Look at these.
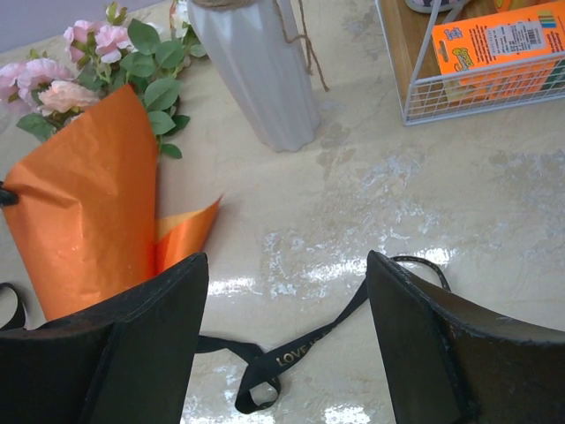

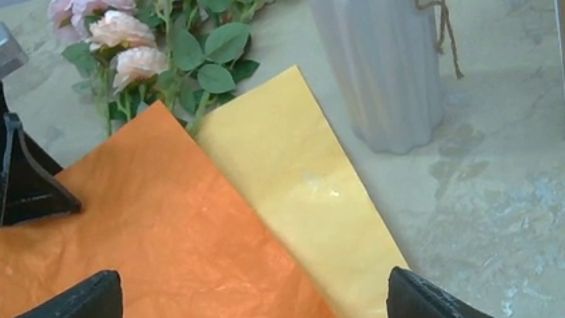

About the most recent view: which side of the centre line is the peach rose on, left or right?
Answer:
left
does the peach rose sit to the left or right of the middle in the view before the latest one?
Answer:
left
